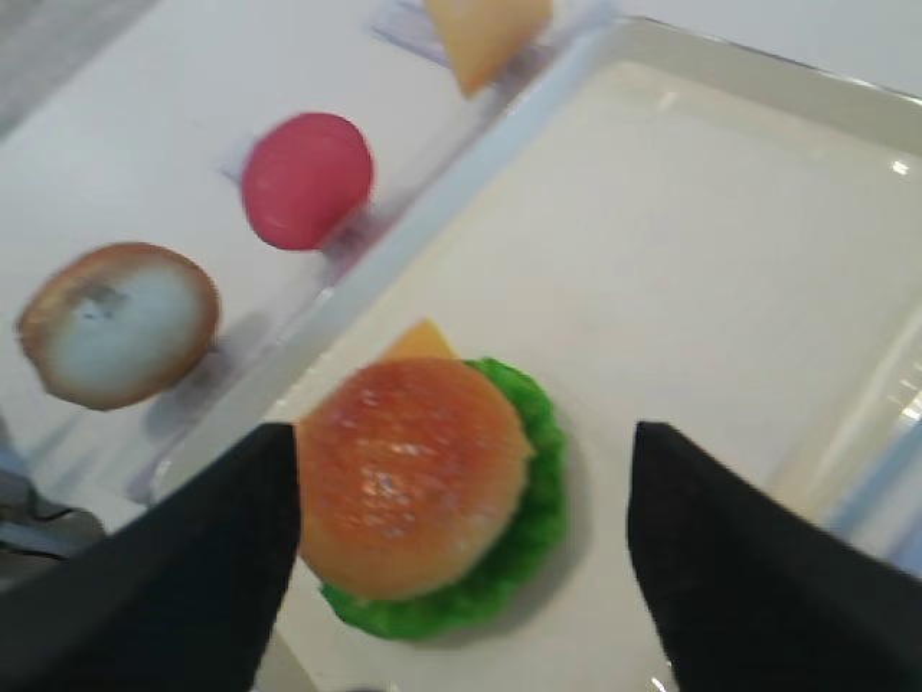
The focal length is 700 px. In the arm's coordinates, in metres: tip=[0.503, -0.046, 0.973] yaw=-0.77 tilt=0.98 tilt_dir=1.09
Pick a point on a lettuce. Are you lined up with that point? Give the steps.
Lettuce: at (471, 601)
Going straight down, the gripper lands at: (644, 622)
Error right in the picture ≈ -0.059 m
Error up in the picture ≈ 0.006 m
Picture right, in the arm's axes = (cos(yaw), sin(yaw)) = (cos(-0.77), sin(-0.77)) = (0.718, -0.696)
Picture up, in the arm's axes = (-sin(yaw), cos(yaw)) = (0.696, 0.718)
Move = error right × picture right + error up × picture up = -0.059 × (0.718, -0.696) + 0.006 × (0.696, 0.718) = (-0.038, 0.045) m
Target = tip + move = (0.503, -0.046) + (-0.038, 0.045) = (0.465, -0.001) m
Distance to move = √((-0.038)² + 0.045²) = 0.059 m
Lined up (within 0.02 m)? 0.059 ≥ 0.02, so no
